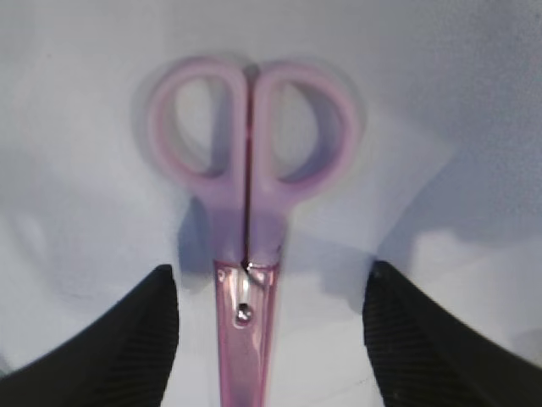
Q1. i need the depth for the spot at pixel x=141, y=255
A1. About 4.8 inches.

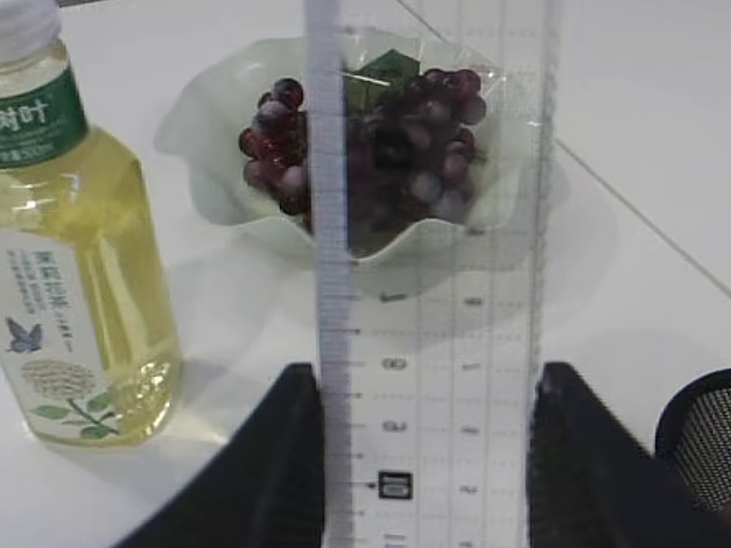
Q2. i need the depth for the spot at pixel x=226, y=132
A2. About 19.4 inches.

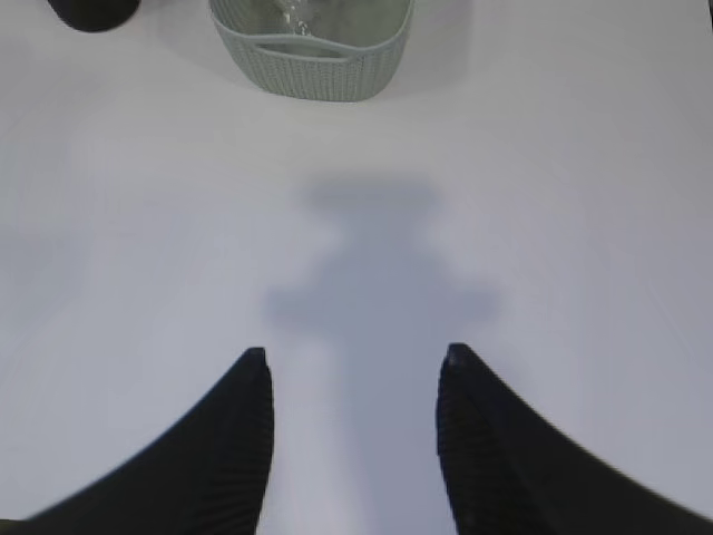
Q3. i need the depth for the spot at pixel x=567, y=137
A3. About 18.4 inches.

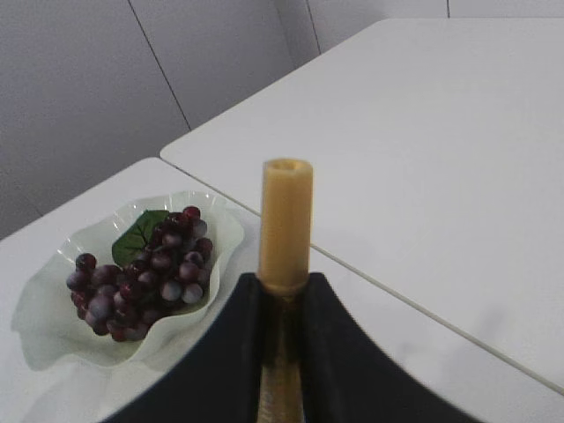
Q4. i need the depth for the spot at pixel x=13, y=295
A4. About 20.6 inches.

